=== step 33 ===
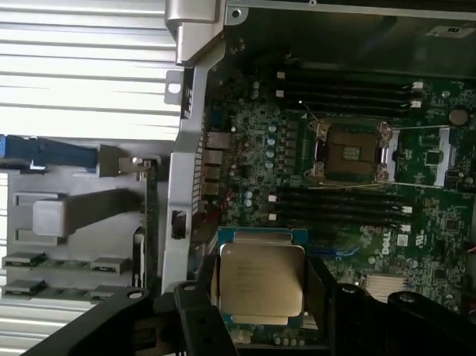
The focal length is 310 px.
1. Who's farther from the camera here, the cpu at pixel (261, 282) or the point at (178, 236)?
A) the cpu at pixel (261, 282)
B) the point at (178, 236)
B
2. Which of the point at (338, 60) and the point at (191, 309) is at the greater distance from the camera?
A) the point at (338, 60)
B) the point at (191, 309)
A
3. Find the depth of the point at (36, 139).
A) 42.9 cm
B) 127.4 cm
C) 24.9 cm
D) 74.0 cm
C
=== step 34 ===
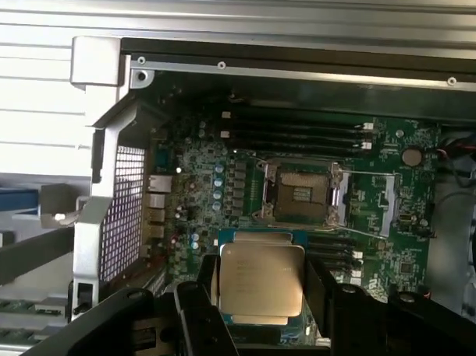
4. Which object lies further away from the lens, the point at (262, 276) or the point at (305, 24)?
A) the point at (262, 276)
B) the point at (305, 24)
B
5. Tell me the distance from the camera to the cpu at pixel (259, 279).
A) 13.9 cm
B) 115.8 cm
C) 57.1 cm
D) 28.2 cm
A
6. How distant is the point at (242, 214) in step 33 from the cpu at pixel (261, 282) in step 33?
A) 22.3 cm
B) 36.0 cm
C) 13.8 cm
A
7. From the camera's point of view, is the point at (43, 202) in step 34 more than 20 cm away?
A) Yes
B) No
A
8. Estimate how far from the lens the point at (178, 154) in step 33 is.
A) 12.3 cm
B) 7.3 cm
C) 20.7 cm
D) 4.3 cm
C
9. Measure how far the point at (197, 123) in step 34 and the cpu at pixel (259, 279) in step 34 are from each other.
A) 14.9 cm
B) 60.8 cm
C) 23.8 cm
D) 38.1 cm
C
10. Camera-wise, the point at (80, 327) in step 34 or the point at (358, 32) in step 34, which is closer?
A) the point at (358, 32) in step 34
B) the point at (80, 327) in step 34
B
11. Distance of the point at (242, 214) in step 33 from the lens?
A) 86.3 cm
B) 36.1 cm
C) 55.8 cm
B
